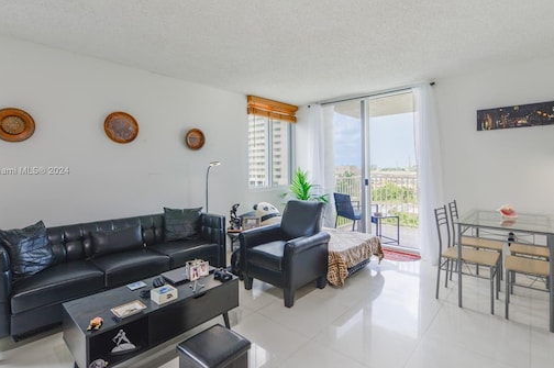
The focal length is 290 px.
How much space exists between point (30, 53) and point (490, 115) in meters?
5.25

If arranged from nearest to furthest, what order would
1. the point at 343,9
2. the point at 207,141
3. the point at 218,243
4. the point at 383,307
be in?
the point at 343,9 → the point at 383,307 → the point at 218,243 → the point at 207,141

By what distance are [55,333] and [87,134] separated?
6.51 feet

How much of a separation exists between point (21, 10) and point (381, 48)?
10.6 ft

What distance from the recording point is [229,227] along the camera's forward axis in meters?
4.49

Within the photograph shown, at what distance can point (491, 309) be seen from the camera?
262cm

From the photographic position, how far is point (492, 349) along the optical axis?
216 centimetres

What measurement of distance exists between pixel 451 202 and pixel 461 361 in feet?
7.64

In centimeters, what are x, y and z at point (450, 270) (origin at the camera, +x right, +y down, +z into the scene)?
(195, 97, 329)

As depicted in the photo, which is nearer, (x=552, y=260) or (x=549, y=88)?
(x=552, y=260)

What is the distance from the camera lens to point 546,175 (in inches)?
131

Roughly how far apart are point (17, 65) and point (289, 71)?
2860 mm

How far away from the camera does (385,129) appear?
4.70 meters

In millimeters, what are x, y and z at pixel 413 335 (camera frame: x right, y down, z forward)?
(1093, 1205, 2355)

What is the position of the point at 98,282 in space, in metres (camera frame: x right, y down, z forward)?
(-1.53, 0.84, 2.54)

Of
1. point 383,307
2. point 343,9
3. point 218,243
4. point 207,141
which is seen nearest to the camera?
point 343,9

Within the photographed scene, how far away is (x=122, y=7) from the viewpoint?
2.22 meters

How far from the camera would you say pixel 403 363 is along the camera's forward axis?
2040 millimetres

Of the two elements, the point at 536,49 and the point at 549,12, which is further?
the point at 536,49

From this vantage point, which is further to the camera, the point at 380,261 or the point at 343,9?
the point at 380,261

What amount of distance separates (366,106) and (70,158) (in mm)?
4236

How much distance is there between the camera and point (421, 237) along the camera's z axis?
418 cm

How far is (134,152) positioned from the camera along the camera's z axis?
364 centimetres
